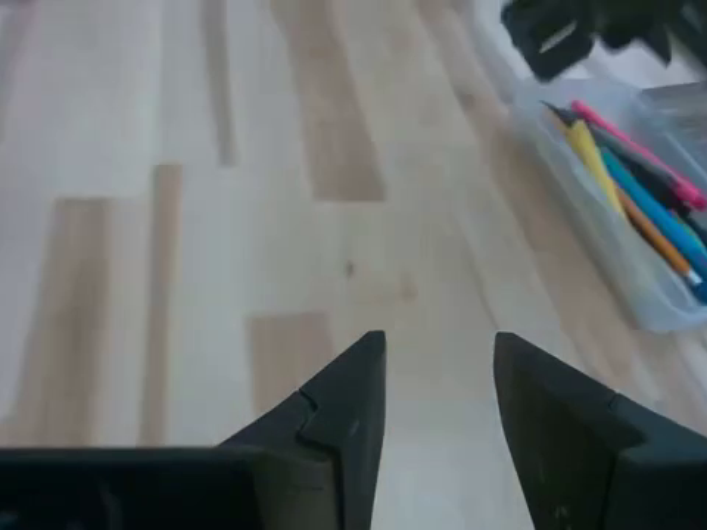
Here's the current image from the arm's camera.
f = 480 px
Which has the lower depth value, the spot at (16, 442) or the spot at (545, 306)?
spot at (16, 442)
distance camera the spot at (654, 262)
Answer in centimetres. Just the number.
27.2
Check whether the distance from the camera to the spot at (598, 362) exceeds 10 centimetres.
Yes.
